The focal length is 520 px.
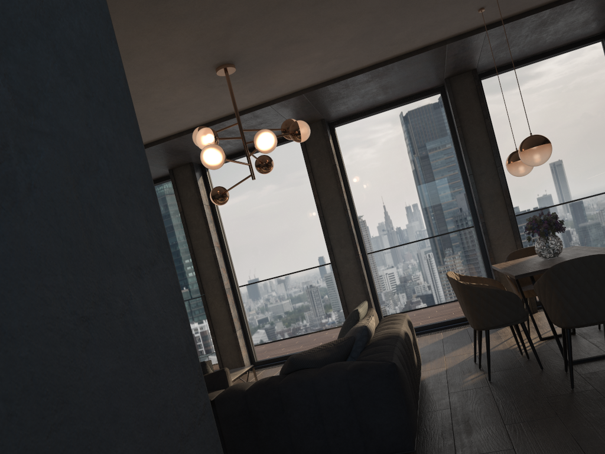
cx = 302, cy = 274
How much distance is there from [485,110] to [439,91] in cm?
68

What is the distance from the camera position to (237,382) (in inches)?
263

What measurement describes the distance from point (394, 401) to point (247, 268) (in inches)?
189

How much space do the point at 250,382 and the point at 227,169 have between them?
471 cm

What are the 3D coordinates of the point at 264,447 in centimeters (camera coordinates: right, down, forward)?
(-22, 101, 306)

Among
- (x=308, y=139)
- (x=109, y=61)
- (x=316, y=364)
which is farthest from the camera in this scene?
(x=308, y=139)

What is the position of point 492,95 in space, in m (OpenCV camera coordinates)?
(2.36, -2.23, 6.48)

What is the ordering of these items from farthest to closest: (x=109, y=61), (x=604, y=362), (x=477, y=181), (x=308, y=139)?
(x=308, y=139) → (x=477, y=181) → (x=604, y=362) → (x=109, y=61)

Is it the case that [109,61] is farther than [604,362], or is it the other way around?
[604,362]

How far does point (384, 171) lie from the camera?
6860 mm

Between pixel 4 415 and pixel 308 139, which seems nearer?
pixel 4 415

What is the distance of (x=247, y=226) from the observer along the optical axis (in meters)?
7.36

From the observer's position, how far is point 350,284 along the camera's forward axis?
680 centimetres

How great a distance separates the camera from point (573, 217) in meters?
6.36

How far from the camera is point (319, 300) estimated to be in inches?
283

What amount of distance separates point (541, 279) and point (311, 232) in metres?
4.05

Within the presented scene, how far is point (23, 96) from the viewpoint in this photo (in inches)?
21.3

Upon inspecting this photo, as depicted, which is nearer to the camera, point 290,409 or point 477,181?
point 290,409

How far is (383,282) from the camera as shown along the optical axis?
6963 mm

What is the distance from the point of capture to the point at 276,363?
727 cm

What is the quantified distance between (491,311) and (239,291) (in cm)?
420

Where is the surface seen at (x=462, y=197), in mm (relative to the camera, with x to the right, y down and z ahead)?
(2045, -983, 6651)

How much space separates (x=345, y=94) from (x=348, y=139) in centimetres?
104
